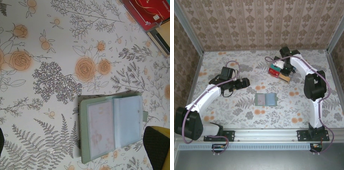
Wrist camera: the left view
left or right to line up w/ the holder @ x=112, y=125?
right

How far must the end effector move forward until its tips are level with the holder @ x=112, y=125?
0.13 metres

